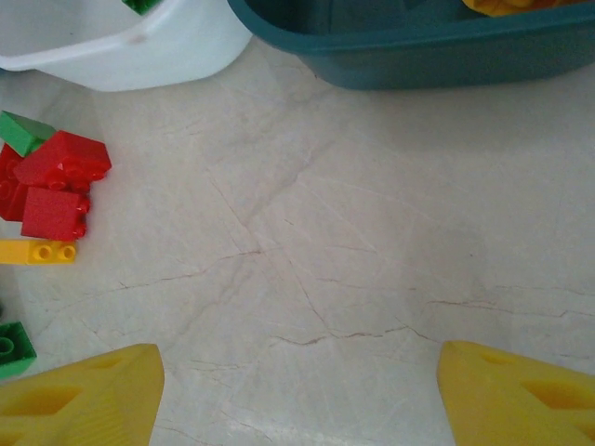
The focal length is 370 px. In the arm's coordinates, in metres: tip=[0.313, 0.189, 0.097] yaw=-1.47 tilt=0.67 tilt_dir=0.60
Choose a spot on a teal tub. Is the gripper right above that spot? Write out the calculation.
Teal tub: at (419, 37)
Spot straight below the gripper: (363, 317)
Offset right in the image ≈ 0.032 m
Offset up in the image ≈ 0.091 m
Image right, in the arm's axes = (cos(yaw), sin(yaw)) = (cos(-1.47), sin(-1.47)) = (0.101, -0.995)
Image up, in the arm's axes = (-sin(yaw), cos(yaw)) = (0.995, 0.101)
Move = offset right × image right + offset up × image up = 0.032 × (0.101, -0.995) + 0.091 × (0.995, 0.101) = (0.094, -0.023) m
New position = tip + move = (0.313, 0.189) + (0.094, -0.023) = (0.407, 0.166) m
Distance to move = √(0.094² + (-0.023)²) = 0.097 m
Lined up (within 0.02 m)? 0.097 ≥ 0.02, so no
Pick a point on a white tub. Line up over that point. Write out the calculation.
White tub: at (121, 37)
Spot straight below the gripper: (363, 317)
Offset right in the image ≈ -0.085 m
Offset up in the image ≈ 0.121 m
Image right, in the arm's axes = (cos(yaw), sin(yaw)) = (cos(-1.47), sin(-1.47)) = (0.101, -0.995)
Image up, in the arm's axes = (-sin(yaw), cos(yaw)) = (0.995, 0.101)
Move = offset right × image right + offset up × image up = -0.085 × (0.101, -0.995) + 0.121 × (0.995, 0.101) = (0.112, 0.097) m
New position = tip + move = (0.313, 0.189) + (0.112, 0.097) = (0.425, 0.286) m
Distance to move = √(0.112² + 0.097²) = 0.148 m
Lined up before the move (within 0.02 m)? 0.148 ≥ 0.02, so no
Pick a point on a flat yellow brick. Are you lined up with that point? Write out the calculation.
Flat yellow brick: at (37, 250)
Spot straight below the gripper: (363, 317)
Offset right in the image ≈ -0.192 m
Offset up in the image ≈ 0.036 m
Image right, in the arm's axes = (cos(yaw), sin(yaw)) = (cos(-1.47), sin(-1.47)) = (0.101, -0.995)
Image up, in the arm's axes = (-sin(yaw), cos(yaw)) = (0.995, 0.101)
Move = offset right × image right + offset up × image up = -0.192 × (0.101, -0.995) + 0.036 × (0.995, 0.101) = (0.016, 0.195) m
New position = tip + move = (0.313, 0.189) + (0.016, 0.195) = (0.329, 0.384) m
Distance to move = √(0.016² + 0.195²) = 0.196 m
Lined up (within 0.02 m)? 0.196 ≥ 0.02, so no
